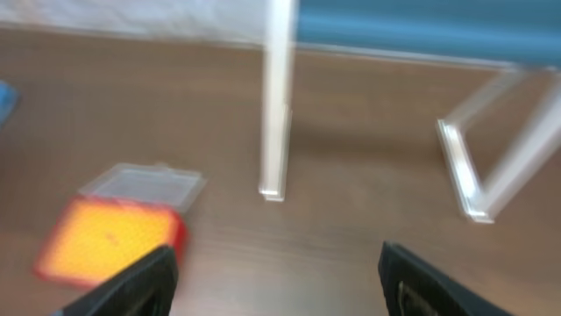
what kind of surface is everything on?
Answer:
a plain brown surface
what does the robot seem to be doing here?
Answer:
The task isn't clear; the gripper is open with nothing visibly held.
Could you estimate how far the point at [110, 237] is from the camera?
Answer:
Roughly 31.0 centimeters from the viewpoint.
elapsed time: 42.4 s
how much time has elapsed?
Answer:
42.4 s have elapsed.
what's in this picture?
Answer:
A blurry view of a brown surface with an orange and red box-like object at the lower left, white posts or legs with a blue panel near the top, and two dark gripper fingers at the bottom edge.
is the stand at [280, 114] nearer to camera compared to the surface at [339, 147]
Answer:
Yep
